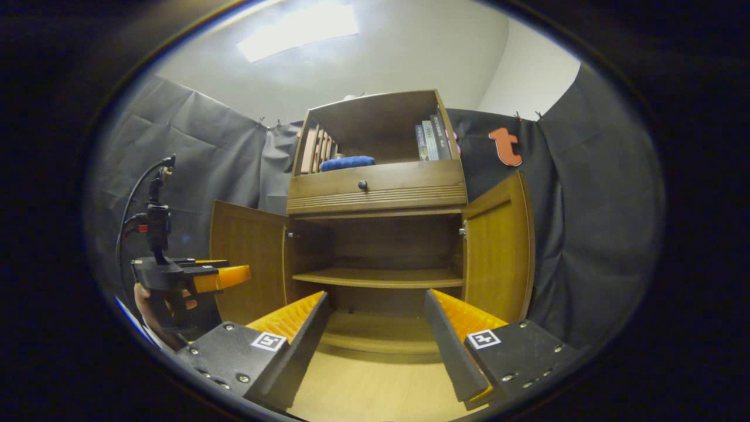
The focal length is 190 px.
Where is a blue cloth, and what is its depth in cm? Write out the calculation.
Location: (360, 160)
Opposite edges: (321, 166), (374, 159)
Apparent size = sqrt((374 - 321)**2 + (166 - 159)**2) = 53 px
Real size ~ 18.5 cm
Depth = focal length * real size / apparent size = 190 * 18.5 / 53 = 66.3 cm
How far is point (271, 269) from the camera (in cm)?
47.7
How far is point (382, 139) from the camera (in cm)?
103.6
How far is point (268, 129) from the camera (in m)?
1.031
